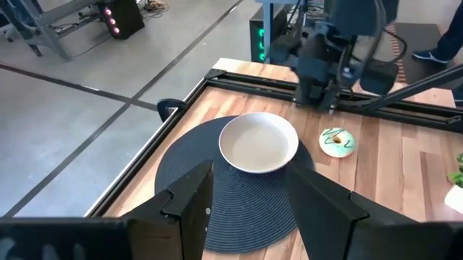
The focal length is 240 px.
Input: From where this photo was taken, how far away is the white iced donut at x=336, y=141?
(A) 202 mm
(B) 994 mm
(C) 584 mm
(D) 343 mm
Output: (C)
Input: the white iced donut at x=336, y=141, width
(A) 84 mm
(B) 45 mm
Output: (A)
